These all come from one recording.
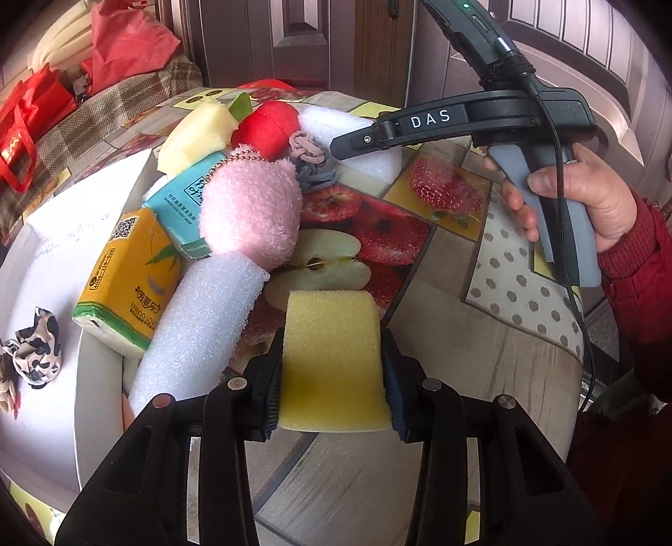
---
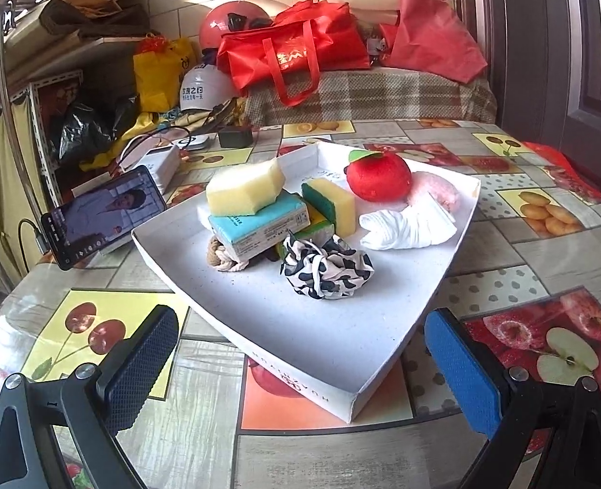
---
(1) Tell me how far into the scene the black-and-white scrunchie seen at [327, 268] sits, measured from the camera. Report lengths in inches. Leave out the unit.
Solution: 8.0
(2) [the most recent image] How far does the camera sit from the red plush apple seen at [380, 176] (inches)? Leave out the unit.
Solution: 11.0
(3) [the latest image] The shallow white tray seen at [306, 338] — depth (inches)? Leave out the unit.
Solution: 7.8
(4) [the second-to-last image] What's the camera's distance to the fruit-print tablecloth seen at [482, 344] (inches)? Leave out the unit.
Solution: 4.9
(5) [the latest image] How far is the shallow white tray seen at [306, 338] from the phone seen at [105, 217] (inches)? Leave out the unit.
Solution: 10.7
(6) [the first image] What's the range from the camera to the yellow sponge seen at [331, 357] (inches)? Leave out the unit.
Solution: 3.7
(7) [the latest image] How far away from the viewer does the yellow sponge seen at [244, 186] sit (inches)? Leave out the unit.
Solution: 8.8
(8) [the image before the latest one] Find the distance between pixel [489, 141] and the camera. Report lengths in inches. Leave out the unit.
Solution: 4.3
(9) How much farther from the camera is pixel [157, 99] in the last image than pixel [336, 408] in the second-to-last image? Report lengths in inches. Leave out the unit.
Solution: 28.7
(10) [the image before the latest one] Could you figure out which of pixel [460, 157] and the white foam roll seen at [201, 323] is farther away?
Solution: pixel [460, 157]
